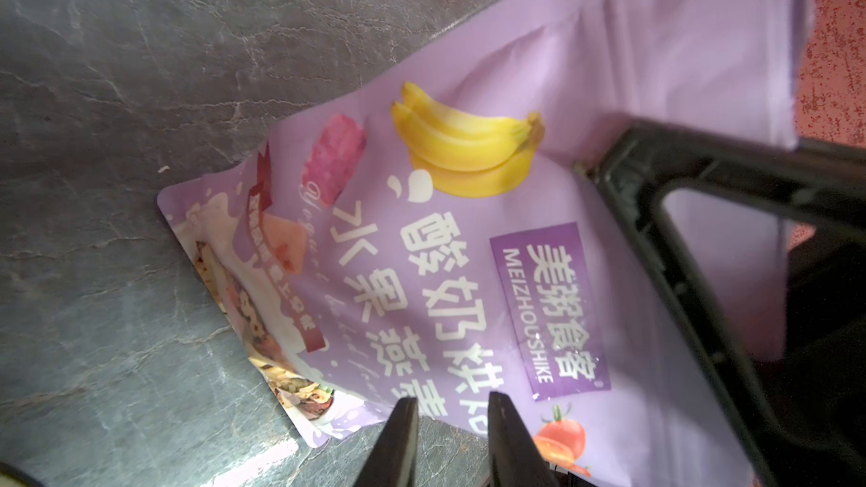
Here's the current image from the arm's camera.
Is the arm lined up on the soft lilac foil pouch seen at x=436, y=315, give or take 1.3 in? yes
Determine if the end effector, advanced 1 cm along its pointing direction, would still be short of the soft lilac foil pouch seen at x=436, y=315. yes
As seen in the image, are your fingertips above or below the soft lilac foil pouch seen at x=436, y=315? below
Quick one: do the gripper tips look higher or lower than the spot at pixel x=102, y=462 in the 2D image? higher
